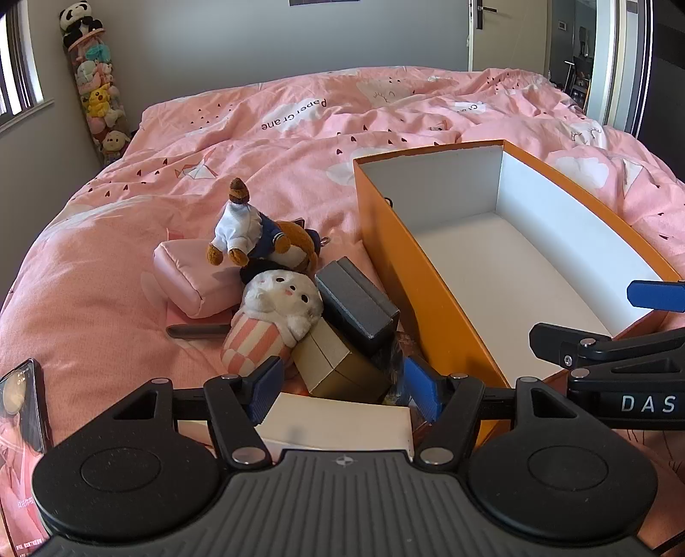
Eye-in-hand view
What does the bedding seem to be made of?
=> Soft fabric
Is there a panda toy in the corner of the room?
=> Yes, there is.
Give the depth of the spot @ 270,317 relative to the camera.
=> 0.263 m
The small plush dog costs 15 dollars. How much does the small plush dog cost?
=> 15 dollars
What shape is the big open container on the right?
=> It is rectangular with straight sides.
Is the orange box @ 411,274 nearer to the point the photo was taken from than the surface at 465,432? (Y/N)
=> N
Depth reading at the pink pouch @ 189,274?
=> 0.268 m
